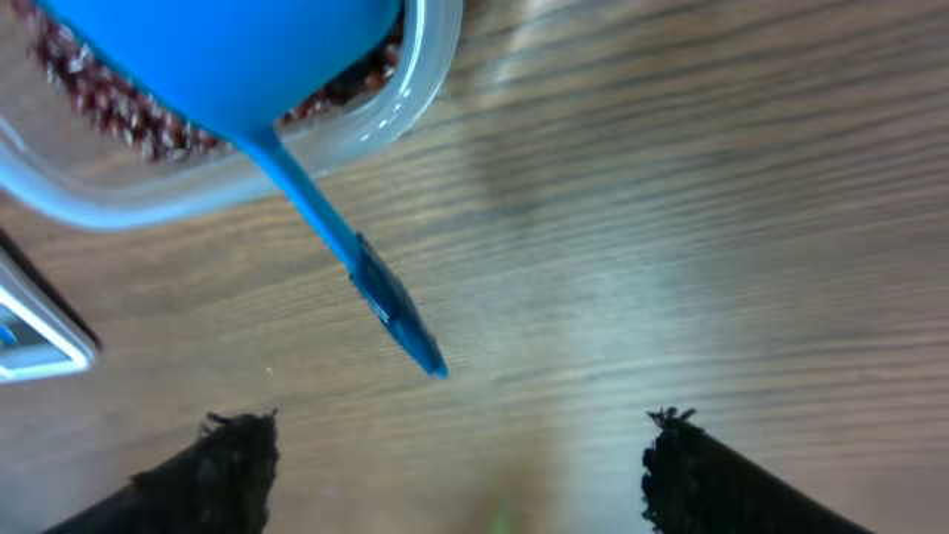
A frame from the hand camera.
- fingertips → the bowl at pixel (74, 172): 6.2in
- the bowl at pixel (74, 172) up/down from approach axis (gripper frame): up 1.3in
